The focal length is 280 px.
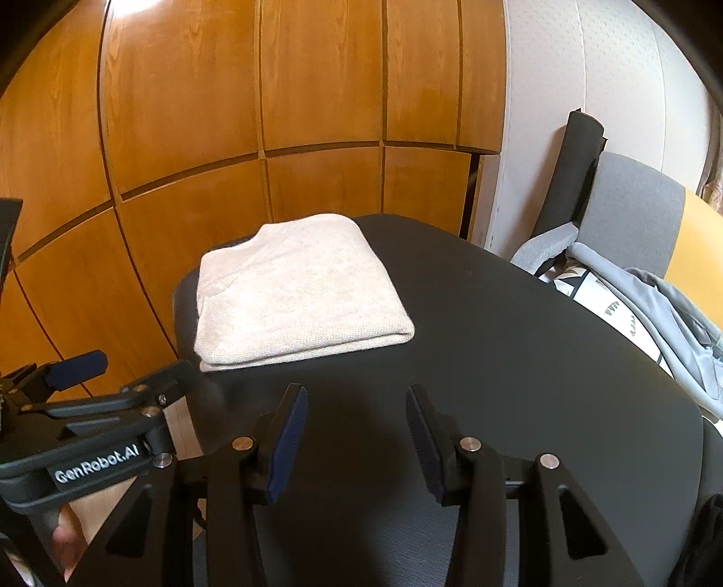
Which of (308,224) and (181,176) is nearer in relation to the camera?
(308,224)

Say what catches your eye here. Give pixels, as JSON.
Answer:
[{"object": "chair", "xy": [633, 216]}]

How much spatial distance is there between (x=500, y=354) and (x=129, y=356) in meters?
0.945

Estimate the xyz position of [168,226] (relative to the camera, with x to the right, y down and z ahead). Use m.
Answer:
(-0.467, -0.218, 0.550)

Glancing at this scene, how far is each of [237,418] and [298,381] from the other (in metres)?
0.072

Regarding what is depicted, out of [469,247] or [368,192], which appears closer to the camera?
[469,247]

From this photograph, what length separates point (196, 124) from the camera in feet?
1.479

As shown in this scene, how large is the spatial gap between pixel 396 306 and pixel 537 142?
4.130 ft

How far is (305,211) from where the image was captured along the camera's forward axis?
0.757 m

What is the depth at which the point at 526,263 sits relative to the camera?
1.809ft

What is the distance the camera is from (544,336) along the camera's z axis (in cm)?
30.9

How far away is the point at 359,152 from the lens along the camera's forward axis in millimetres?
734

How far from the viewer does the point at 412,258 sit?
0.469 m

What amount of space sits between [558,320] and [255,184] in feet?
2.375

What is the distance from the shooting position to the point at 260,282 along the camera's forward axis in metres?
0.317

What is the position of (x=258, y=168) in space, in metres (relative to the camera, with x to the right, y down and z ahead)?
(-0.249, -0.373, 0.608)

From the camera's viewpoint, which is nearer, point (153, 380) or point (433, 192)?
point (153, 380)

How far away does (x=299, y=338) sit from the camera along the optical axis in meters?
0.276
